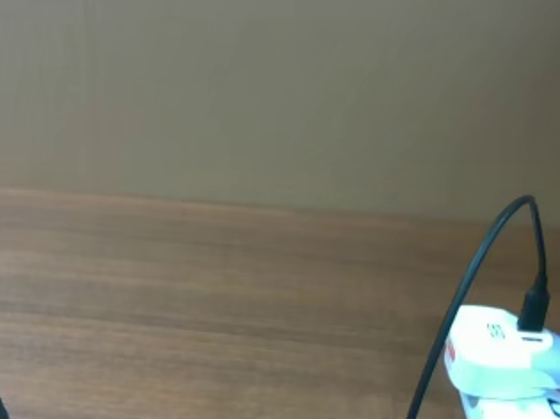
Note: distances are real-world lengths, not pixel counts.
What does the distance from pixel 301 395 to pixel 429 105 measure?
0.343m

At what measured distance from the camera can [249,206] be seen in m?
0.637

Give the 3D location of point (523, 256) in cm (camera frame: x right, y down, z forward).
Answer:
(24.2, 4.7, 56.6)

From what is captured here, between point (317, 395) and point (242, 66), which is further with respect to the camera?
point (242, 66)

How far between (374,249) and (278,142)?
0.501 ft

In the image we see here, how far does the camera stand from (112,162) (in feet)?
2.071

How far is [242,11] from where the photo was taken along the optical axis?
1.833 ft

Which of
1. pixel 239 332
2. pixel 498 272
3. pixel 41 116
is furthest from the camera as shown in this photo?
pixel 41 116

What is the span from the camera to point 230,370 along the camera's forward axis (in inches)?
15.29

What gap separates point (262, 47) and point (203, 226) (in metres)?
0.187

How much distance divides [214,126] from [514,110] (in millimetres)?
309

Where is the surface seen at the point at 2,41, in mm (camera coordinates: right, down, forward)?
(-277, -168, 583)

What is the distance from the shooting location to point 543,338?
339 mm

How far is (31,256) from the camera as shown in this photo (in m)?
0.512

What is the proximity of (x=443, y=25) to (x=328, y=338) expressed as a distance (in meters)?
0.325

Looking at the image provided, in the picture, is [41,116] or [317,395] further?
[41,116]

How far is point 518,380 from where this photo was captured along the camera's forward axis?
0.329 meters

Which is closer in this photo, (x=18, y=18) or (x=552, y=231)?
(x=18, y=18)

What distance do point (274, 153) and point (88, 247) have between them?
0.213 m

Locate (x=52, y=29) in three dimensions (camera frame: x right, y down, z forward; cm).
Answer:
(-22.5, -17.8, 57.6)

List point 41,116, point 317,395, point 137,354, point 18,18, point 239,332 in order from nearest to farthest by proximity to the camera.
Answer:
point 317,395 → point 137,354 → point 239,332 → point 18,18 → point 41,116

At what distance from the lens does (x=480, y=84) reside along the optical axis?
0.576 metres

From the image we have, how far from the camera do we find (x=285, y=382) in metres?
0.380
